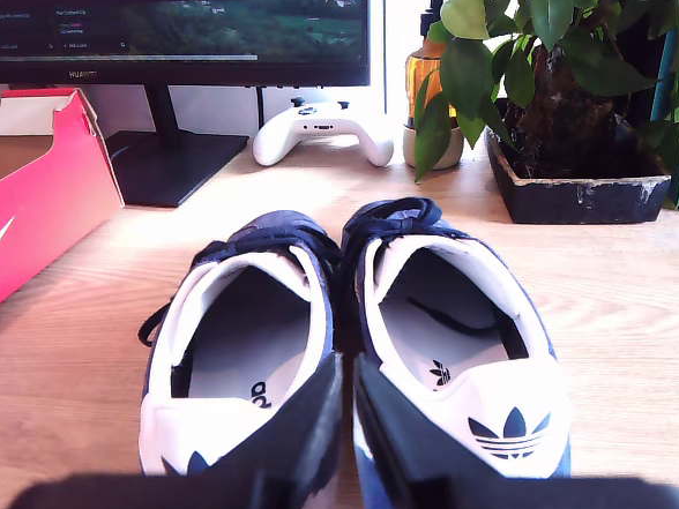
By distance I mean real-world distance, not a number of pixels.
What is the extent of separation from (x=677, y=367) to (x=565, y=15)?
231 millimetres

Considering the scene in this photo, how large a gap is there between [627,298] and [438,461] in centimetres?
33.1

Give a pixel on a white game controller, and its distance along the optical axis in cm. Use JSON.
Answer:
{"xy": [303, 121], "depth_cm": 58.1}

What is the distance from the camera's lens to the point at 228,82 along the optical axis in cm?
46.5

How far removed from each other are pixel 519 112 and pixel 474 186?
0.257ft

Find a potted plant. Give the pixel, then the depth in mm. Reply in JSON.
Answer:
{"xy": [562, 94], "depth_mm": 454}

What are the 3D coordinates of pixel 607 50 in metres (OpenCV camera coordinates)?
(0.198, -0.151, 0.391)

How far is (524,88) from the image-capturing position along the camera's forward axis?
424mm

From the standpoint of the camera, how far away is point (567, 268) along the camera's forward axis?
0.391m

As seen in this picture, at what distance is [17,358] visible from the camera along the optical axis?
34.5cm

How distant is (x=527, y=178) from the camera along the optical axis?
1.549 feet

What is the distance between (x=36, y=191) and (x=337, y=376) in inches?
13.87

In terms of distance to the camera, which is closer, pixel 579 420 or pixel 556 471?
pixel 556 471

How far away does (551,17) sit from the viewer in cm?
34.7

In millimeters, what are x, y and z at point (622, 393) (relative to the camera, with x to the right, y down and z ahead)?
(156, 77, 291)

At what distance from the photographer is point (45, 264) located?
15.89 inches

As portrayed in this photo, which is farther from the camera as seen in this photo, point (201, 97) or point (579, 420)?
point (201, 97)

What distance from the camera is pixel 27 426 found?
296 mm

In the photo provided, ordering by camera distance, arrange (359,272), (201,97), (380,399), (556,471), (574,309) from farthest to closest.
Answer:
(201,97) > (574,309) > (359,272) > (556,471) > (380,399)
